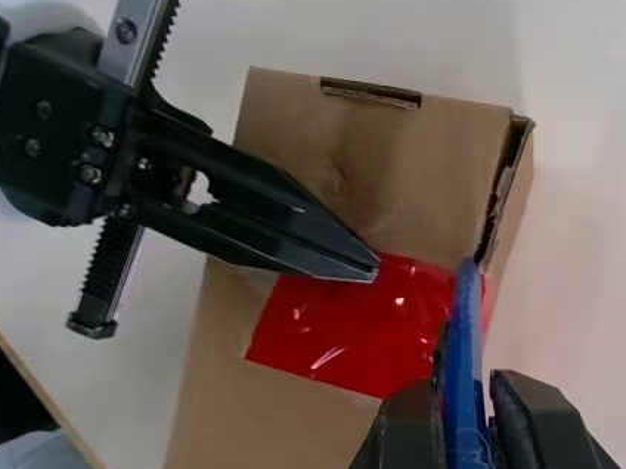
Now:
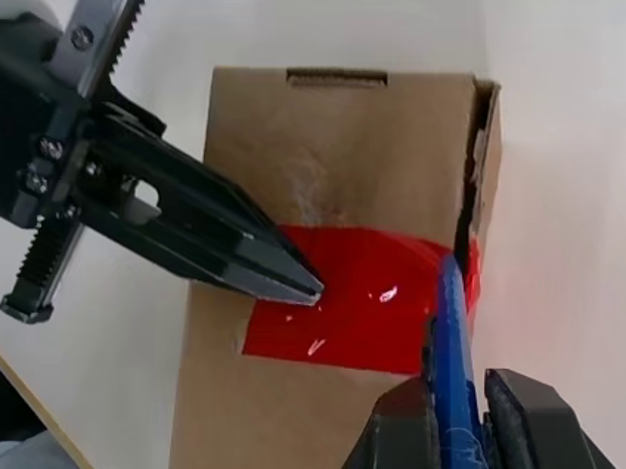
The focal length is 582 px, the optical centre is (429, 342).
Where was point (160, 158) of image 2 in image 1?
moved
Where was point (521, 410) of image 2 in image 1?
on the gripper
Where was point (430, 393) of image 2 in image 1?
on the gripper
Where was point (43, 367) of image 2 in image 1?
[71, 382]
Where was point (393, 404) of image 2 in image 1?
on the gripper
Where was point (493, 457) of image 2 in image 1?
on the gripper
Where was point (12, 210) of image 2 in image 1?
moved
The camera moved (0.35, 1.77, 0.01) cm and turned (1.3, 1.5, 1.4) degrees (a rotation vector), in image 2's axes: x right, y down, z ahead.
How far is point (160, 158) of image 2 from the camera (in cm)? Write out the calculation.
In image 1: it moved, so can't triangulate
Depth ≈ 15.6 cm
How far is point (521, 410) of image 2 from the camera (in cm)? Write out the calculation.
In image 1: it moves with the camera, so can't triangulate
Depth ≈ 7.6 cm
